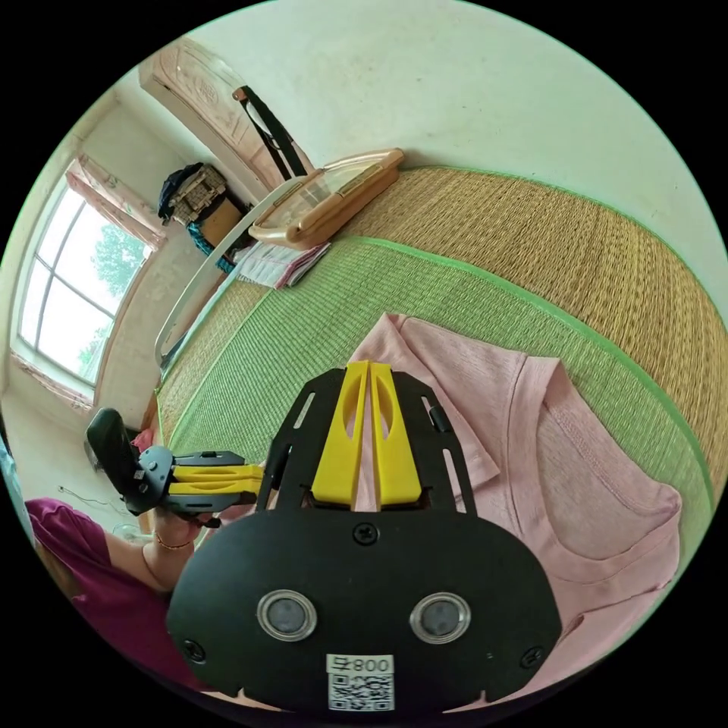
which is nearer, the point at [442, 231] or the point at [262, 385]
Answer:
The point at [442, 231].
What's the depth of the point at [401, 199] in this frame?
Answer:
About 358 mm.
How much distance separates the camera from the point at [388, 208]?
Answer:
About 364 mm.
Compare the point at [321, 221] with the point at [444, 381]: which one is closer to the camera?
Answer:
The point at [444, 381].
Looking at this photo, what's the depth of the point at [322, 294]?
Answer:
About 345 mm.
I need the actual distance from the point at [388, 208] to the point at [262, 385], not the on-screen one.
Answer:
About 421 mm.
